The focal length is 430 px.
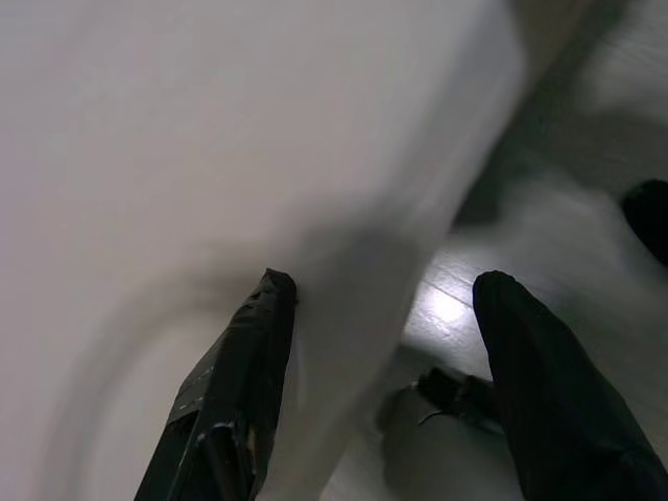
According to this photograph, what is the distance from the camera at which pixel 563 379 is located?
0.069 metres

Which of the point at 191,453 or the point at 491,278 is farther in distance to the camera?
the point at 491,278

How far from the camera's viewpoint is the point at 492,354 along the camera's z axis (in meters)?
0.093

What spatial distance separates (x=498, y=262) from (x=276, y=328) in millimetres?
482

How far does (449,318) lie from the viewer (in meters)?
0.529

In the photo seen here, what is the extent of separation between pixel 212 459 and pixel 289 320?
0.129ft

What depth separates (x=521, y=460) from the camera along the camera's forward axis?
0.074 meters

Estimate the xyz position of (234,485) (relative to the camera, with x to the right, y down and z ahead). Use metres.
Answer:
(-0.016, 0.038, 0.067)

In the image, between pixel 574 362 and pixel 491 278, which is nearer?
pixel 574 362

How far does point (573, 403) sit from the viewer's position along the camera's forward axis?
6.6 centimetres

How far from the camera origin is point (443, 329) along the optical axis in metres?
0.530

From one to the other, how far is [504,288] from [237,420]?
0.064 metres

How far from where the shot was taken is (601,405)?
65 millimetres

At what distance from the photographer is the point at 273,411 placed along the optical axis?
0.268 feet

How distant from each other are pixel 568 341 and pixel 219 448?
0.201ft

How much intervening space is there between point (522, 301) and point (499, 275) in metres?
0.014

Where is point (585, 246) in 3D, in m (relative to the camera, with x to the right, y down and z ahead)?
(0.296, -0.003, 0.499)

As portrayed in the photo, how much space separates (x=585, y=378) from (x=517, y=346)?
0.046 feet

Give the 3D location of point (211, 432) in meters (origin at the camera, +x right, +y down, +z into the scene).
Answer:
(-0.019, 0.027, 0.063)

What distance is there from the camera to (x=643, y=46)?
1.682ft
